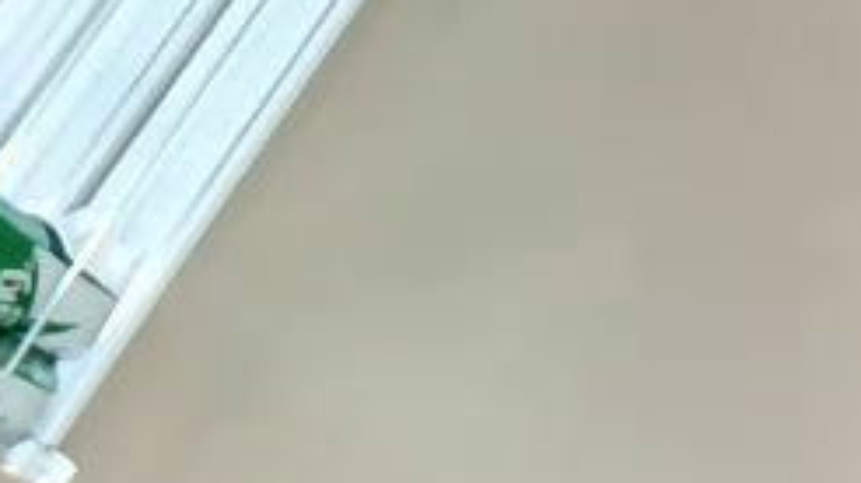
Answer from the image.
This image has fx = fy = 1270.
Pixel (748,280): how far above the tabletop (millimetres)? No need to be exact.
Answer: 0
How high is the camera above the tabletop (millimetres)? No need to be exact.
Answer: 541
